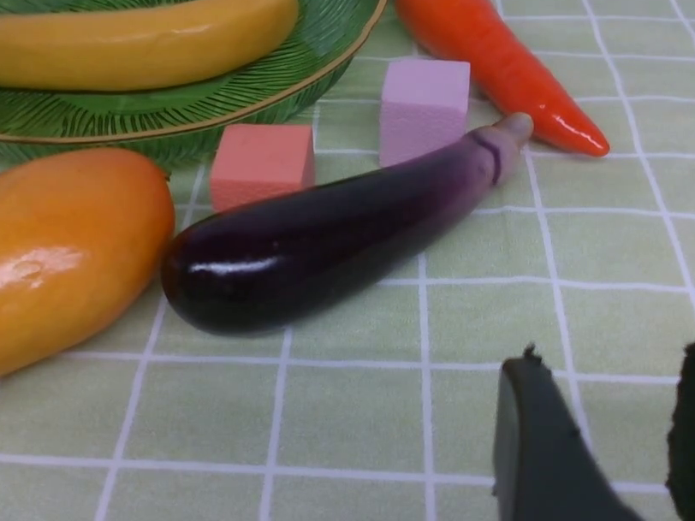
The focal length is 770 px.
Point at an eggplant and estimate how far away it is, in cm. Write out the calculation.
Location: (276, 258)
Opposite edges: (339, 181), (373, 283)
Size in pixels = √((373 - 339)² + (283 - 181)²) = 108 px
Actual size ≈ 3.7 cm
Depth = focal length × actual size / size in pixels = 770 × 3.7 / 108 = 26.4 cm
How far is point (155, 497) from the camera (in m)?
0.229
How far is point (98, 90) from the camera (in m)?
0.378
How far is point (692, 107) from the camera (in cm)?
34.9
